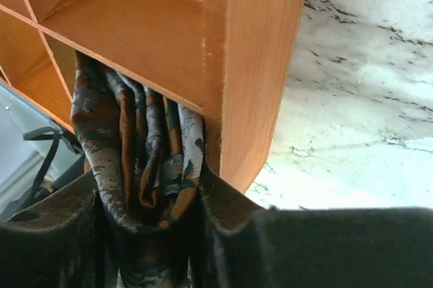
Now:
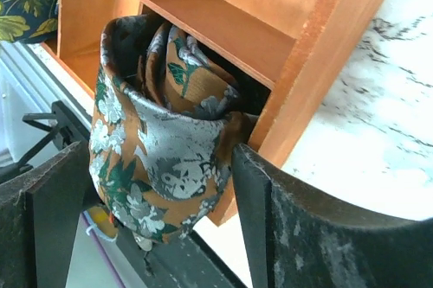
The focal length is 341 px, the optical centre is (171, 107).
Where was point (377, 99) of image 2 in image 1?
[359, 67]
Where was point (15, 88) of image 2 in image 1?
[12, 100]
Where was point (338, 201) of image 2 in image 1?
on the gripper
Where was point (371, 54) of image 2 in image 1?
[336, 15]
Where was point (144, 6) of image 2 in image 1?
[44, 34]
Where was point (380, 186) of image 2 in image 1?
[390, 159]
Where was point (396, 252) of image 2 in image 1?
on the gripper
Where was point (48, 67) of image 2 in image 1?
hidden
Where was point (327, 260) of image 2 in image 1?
on the gripper
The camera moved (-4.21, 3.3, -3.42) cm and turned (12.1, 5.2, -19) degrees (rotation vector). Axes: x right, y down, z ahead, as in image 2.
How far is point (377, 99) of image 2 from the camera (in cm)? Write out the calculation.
Match in image 1: (359, 67)
Lens distortion: small
Without the rotation = (359, 67) rotated by (-12.1, -5.2, 19) degrees = (314, 195)
Shift in y = 195 - 99 = 96 px
Pixels from centre = 195 - 107 = 88 px
Depth = (focal length * move down - pixels from centre * move ahead) / shift = (341 * 3.3 - 88 * (-3.42)) / 96 = (1125.3 - (-300.96)) / 96 = 1426.26 / 96 = 14.9 cm
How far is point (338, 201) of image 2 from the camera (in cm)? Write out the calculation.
Match in image 1: it moves with the camera, so can't triangulate
Estimated depth ≈ 8.4 cm
